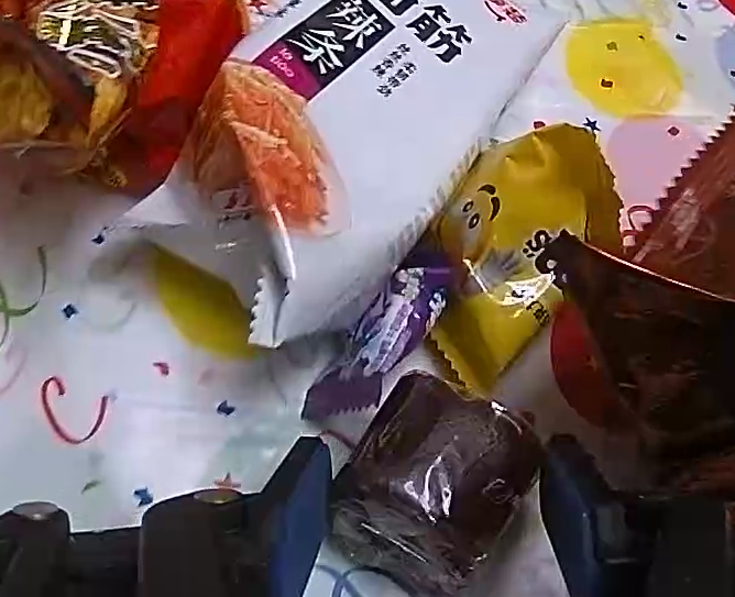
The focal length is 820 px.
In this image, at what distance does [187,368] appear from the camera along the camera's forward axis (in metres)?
0.182

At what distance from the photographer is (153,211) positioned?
7.01 inches

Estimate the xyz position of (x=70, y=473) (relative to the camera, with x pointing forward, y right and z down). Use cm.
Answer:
(16.7, -6.4, 3.8)

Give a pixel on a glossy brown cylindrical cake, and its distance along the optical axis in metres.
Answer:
(439, 496), 0.140 metres

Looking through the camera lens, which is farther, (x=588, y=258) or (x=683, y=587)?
(x=588, y=258)

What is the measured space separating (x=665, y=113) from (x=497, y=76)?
0.077m

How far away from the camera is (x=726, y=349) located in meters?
0.133

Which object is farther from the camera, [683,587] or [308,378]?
[308,378]

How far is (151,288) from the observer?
18.9 cm

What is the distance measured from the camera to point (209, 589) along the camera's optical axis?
8.1cm

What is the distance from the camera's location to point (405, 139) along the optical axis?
177mm

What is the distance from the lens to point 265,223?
0.494 feet

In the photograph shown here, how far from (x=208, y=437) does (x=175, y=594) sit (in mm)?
97

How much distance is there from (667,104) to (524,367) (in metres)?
0.110

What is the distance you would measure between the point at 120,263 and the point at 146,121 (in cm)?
3.8

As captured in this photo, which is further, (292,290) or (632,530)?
(292,290)

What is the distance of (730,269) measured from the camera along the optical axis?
0.455ft

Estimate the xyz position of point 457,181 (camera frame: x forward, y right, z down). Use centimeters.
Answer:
(18.2, 2.0, -2.6)
